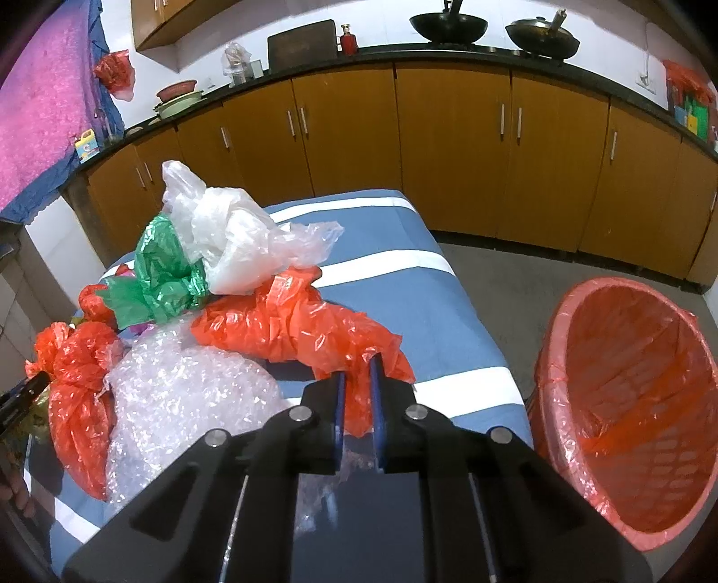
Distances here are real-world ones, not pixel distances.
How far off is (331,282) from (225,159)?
1.225 metres

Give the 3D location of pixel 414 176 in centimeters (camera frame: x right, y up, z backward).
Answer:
(20.8, 42.6, -93.1)

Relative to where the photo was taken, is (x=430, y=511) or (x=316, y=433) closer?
(x=430, y=511)

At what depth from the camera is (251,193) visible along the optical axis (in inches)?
47.32

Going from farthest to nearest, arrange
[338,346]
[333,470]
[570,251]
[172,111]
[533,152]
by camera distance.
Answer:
[172,111]
[570,251]
[533,152]
[338,346]
[333,470]

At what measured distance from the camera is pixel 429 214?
1.024 meters

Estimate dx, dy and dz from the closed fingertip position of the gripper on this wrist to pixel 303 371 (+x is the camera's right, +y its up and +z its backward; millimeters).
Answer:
(-38, -17, -50)

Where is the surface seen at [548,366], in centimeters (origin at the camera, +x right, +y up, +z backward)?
(13.4, -5.2, -15.5)

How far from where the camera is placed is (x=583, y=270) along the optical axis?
0.886 metres

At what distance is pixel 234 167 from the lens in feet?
3.684

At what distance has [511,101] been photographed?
613 mm

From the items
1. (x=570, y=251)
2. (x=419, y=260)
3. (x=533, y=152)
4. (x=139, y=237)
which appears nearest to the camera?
(x=419, y=260)

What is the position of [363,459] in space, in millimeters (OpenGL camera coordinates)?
(3, -92, -133)

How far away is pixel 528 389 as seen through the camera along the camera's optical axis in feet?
2.037

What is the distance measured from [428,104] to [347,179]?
0.435m

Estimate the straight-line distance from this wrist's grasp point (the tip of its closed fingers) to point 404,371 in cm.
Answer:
2.3

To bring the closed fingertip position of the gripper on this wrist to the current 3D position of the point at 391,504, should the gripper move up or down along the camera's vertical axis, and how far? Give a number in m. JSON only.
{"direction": "down", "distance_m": 0.074}

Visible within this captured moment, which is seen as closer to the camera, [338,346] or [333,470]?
[333,470]

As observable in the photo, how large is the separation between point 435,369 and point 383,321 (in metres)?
0.055

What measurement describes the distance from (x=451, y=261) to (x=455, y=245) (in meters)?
0.118

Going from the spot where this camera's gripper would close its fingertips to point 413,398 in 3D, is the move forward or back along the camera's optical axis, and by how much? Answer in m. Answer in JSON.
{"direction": "back", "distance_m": 0.040}

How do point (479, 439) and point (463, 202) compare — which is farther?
point (463, 202)

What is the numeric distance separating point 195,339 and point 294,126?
104.4 centimetres

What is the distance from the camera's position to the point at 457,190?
91.5 cm

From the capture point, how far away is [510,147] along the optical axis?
0.725m

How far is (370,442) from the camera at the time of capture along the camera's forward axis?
0.459ft

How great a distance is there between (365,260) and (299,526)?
22.0 centimetres
